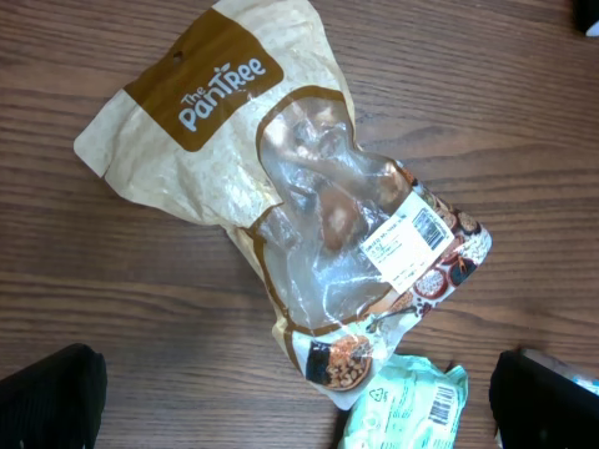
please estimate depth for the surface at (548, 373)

About 8 centimetres from the camera.

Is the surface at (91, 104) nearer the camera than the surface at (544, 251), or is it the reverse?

Should be the surface at (91, 104).

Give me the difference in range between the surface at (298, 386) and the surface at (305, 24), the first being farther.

Around 4 centimetres deeper.

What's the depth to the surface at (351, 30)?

26 centimetres.

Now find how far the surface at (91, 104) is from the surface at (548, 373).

Looks like 25 centimetres.

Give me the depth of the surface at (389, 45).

Looks like 26 centimetres.

